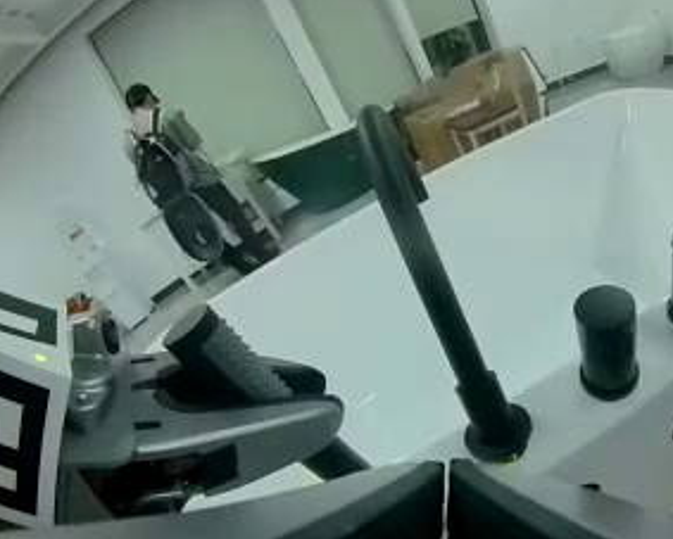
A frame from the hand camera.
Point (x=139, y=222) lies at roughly 3.77m from the camera.
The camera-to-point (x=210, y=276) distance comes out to 3.49m.
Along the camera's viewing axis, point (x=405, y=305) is 0.92m out.
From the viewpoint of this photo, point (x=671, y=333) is 0.21m away.
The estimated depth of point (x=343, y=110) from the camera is 3.38m.
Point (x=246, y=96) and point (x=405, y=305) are 3.22m apart.
